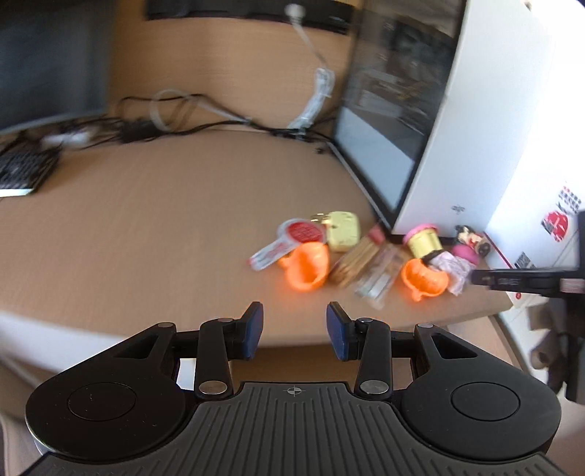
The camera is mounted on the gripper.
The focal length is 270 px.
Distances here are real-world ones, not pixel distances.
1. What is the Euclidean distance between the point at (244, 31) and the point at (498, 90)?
57.3 centimetres
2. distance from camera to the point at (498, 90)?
22.8 centimetres
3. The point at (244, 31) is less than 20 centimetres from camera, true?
nope
